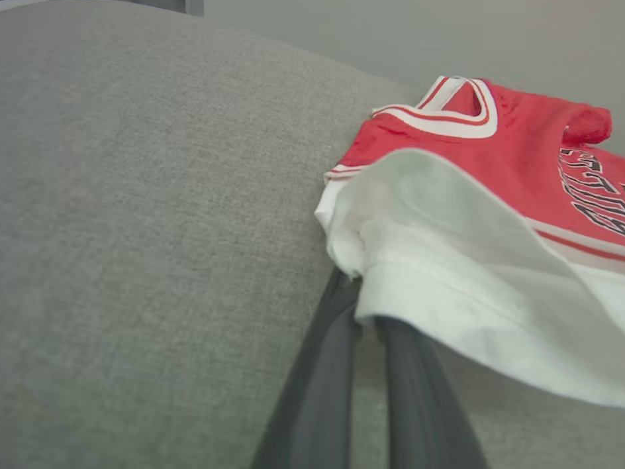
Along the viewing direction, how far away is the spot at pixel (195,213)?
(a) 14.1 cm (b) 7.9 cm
a
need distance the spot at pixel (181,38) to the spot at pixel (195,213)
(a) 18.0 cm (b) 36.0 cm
a
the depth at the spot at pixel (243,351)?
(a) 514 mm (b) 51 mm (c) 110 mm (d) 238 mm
c
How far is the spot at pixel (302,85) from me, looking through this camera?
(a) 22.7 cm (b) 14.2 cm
a
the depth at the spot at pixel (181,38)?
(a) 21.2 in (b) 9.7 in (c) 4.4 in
b
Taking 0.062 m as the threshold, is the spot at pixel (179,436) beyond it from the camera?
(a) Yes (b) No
a
